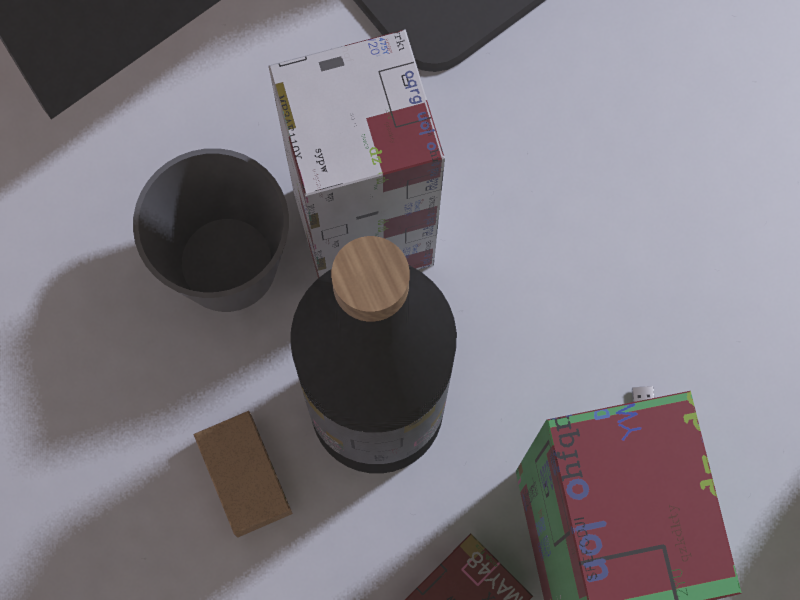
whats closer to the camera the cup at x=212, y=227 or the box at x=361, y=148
The box
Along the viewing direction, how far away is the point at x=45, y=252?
Roughly 0.909 metres
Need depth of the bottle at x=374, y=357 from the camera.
Roughly 0.659 metres
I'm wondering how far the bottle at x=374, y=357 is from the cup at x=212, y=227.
Roughly 0.277 metres
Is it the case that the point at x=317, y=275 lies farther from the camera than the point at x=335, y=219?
Yes
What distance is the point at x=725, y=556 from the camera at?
Roughly 0.690 metres
